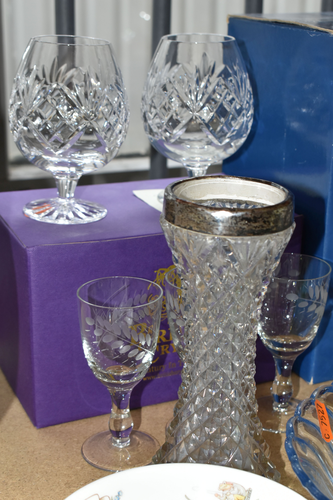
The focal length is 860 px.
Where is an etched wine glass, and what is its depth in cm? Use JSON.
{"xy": [119, 362], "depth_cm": 60.5}
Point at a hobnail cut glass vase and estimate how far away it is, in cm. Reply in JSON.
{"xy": [222, 313], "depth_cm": 54.6}
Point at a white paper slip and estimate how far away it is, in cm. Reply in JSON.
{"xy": [151, 197], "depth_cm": 77.0}
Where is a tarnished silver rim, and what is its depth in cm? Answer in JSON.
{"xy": [228, 215], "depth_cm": 50.0}
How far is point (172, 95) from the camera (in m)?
0.703
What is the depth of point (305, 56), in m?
0.680
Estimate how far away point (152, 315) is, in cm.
59.8
